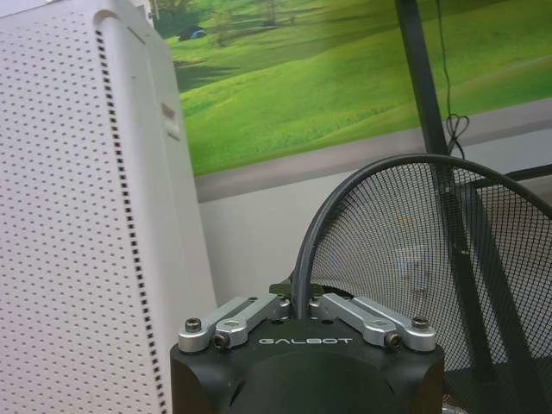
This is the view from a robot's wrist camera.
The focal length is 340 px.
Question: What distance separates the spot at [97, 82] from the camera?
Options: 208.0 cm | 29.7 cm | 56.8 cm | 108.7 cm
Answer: 56.8 cm

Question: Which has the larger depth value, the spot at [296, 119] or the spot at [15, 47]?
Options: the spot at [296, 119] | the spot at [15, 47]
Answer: the spot at [296, 119]

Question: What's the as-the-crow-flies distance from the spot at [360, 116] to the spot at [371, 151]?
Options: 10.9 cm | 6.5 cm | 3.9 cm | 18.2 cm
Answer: 10.9 cm

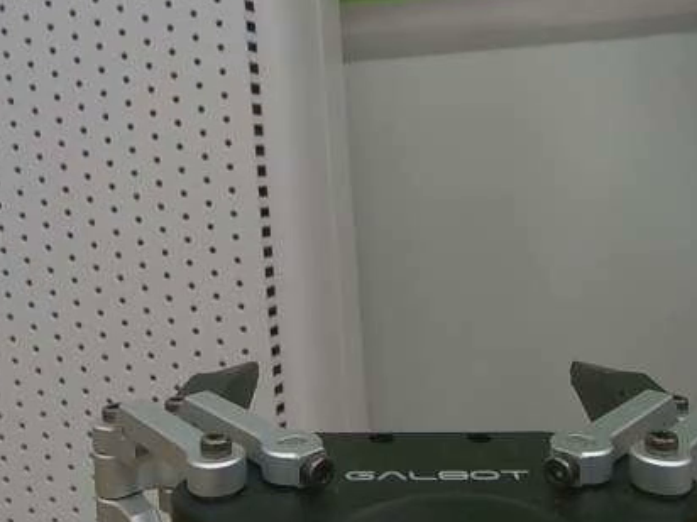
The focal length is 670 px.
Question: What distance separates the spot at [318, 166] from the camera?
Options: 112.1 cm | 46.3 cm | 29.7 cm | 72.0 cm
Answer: 46.3 cm

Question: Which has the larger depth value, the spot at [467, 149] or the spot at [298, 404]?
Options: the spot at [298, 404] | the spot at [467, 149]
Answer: the spot at [467, 149]

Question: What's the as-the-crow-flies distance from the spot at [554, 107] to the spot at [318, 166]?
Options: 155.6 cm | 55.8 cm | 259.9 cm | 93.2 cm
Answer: 55.8 cm

